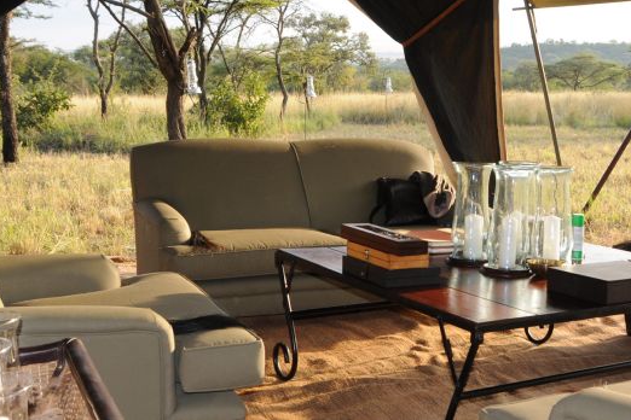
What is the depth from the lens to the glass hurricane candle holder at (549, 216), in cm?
318.6
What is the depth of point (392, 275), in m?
3.004
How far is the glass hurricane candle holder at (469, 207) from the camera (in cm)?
336.3
